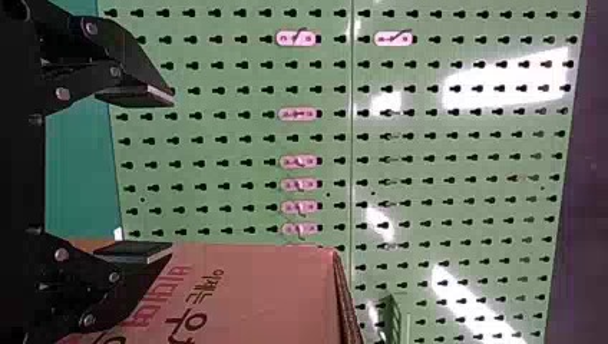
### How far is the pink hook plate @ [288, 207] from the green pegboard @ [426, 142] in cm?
Somewhere around 32.8 cm.

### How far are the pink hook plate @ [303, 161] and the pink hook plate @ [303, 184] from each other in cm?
The distance is about 5.0 cm.

